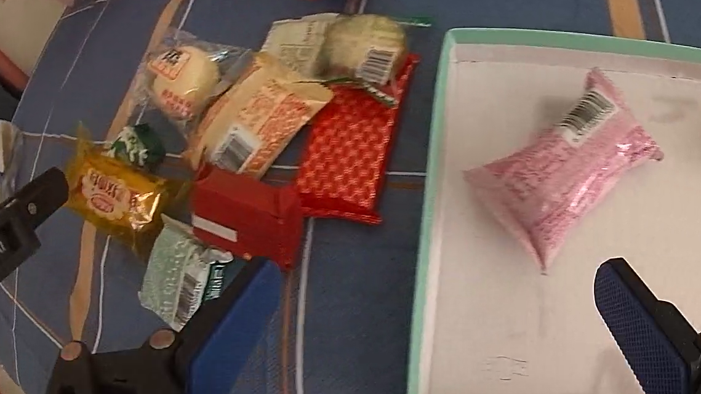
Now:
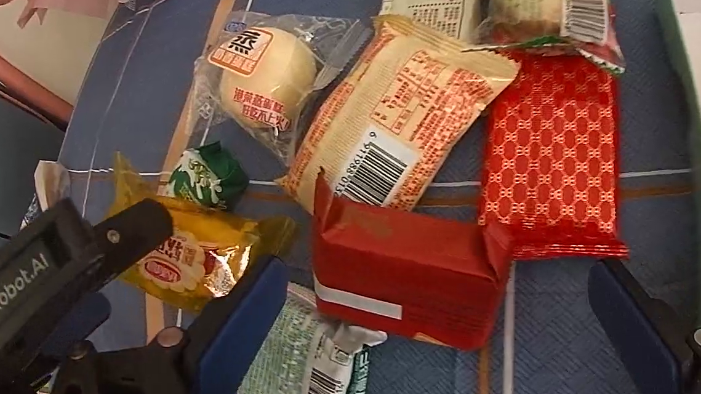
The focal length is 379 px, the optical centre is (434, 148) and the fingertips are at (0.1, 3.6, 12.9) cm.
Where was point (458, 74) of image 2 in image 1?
[289, 97]
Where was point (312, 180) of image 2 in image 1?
[199, 154]
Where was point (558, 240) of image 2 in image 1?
[337, 207]
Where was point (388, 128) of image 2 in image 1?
[245, 125]
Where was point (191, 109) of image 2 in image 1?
[132, 97]
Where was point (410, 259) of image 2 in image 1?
[238, 200]
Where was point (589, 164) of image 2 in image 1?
[363, 161]
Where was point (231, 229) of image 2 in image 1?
[148, 181]
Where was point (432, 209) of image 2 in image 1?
[271, 181]
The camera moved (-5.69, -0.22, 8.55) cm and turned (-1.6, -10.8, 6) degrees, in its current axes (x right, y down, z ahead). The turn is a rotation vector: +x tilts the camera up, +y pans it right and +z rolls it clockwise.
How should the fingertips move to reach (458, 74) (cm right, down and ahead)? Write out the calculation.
Same point in image 1: (289, 97)
Lens distortion: too large to triangulate
Estimated depth ≈ 13.9 cm
Right of the camera = (x - centre x) × depth / focal length = (458 - 434) × 13.9 / 379 = 0.9 cm
Down from the camera = (y - centre y) × depth / focal length = (74 - 148) × 13.9 / 379 = -2.7 cm
Offset = (right, down, depth) - fingertips = (0.9, -2.7, 13.9) - (0.1, 3.6, 12.9) = (0.8, -6.3, 1.0) cm
Would the fingertips close on that exact spot? no
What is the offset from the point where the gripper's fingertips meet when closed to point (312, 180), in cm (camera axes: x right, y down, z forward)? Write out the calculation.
Same point in image 1: (199, 154)
Lens distortion: too large to triangulate
Estimated depth ≈ 14.0 cm
Right of the camera ≈ -4.7 cm
Down from the camera ≈ 1.2 cm
Offset = (right, down, depth) - fingertips = (-4.7, 1.2, 14.0) - (0.1, 3.6, 12.9) = (-4.8, -2.4, 1.1) cm
Would the fingertips close on that exact spot? no
